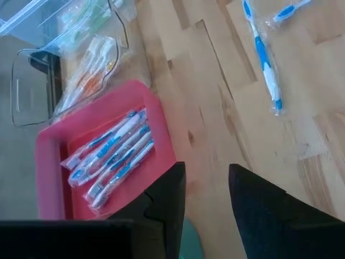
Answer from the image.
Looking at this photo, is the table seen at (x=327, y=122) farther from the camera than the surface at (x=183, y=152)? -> No.
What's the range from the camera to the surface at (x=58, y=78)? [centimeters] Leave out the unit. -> 56.0
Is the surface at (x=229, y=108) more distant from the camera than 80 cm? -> No.
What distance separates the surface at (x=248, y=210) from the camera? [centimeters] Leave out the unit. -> 8.0
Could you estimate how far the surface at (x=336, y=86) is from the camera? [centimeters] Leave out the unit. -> 28.8
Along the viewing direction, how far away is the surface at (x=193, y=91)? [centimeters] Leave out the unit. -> 38.9
